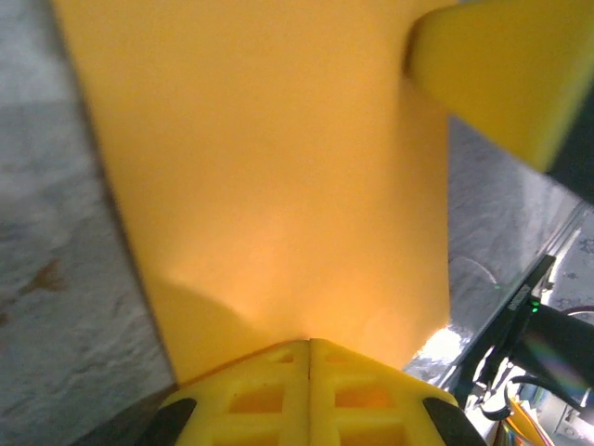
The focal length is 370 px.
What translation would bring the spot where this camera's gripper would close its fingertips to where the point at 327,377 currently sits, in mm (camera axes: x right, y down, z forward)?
(4, -5, -23)

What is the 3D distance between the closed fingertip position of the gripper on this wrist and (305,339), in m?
0.006

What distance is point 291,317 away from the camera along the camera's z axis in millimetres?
91

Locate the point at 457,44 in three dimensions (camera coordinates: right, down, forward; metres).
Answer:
(0.033, -0.038, 0.077)

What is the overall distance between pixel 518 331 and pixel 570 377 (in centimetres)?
4.6

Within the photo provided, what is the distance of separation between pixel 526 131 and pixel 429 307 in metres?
0.109

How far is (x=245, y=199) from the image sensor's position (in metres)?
0.068

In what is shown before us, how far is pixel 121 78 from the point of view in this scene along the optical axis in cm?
4.7

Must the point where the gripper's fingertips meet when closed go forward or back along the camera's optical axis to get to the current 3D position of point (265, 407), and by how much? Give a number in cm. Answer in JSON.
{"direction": "back", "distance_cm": 2.0}

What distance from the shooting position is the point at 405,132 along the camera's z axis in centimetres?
10.1

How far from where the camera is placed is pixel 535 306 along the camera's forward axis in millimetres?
319

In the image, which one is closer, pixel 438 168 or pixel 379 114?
pixel 379 114

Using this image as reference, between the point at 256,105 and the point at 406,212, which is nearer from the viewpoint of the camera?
the point at 256,105

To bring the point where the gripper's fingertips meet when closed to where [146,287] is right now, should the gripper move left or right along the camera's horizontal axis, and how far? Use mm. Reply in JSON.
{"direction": "left", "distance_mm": 27}

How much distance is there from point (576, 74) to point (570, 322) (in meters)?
0.316

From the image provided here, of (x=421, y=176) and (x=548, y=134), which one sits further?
(x=421, y=176)

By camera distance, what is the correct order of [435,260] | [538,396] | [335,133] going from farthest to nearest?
[538,396] > [435,260] > [335,133]

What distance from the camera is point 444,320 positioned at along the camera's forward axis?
190 millimetres

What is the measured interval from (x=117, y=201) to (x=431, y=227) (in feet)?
0.369

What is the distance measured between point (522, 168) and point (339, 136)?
167 mm

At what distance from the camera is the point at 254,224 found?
72mm

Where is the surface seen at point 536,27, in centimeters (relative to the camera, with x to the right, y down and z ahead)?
(4.2, -3.5, 6.5)

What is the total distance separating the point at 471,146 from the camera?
0.137m

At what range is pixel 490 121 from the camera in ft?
0.244

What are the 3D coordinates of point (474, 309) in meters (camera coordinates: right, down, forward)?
(0.112, 0.056, 0.235)

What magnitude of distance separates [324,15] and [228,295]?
5.7 centimetres

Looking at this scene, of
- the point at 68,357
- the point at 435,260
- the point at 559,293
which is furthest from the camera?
the point at 559,293
